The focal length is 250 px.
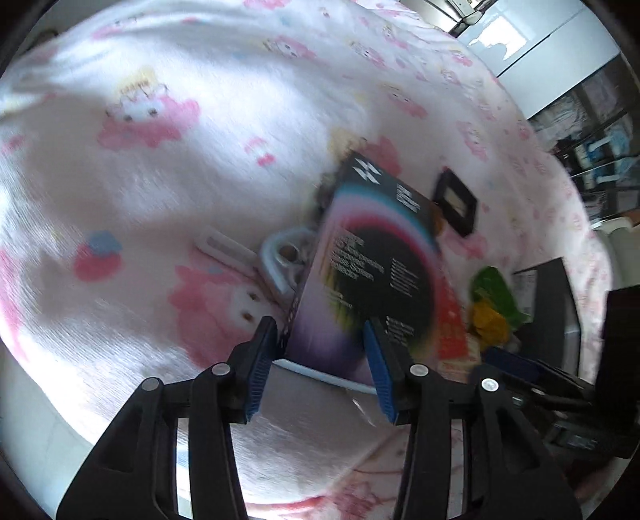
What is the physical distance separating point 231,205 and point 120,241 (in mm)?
76

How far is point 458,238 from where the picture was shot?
27.2 centimetres

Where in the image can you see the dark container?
(556, 316)

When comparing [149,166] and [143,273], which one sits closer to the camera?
[143,273]

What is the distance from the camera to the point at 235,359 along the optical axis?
0.272ft

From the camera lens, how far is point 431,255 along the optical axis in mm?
180

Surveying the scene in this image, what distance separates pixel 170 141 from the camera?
135 mm

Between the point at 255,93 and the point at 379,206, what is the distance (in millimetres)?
141

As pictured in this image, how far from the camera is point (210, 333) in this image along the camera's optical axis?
0.337 ft

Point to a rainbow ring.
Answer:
[372, 272]

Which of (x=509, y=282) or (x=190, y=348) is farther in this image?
(x=509, y=282)

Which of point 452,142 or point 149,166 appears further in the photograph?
point 452,142

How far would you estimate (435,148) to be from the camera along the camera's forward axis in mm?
283

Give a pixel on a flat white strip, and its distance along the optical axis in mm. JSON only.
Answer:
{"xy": [224, 244], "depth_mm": 140}

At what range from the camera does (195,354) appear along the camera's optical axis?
93 mm

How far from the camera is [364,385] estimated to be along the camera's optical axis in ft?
0.372

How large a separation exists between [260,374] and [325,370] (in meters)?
0.036

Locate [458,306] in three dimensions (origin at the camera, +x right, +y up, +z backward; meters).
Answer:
(0.137, -0.043, -0.211)

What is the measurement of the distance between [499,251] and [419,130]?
0.214m

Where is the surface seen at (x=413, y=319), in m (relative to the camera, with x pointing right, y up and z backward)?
(0.060, -0.035, -0.144)
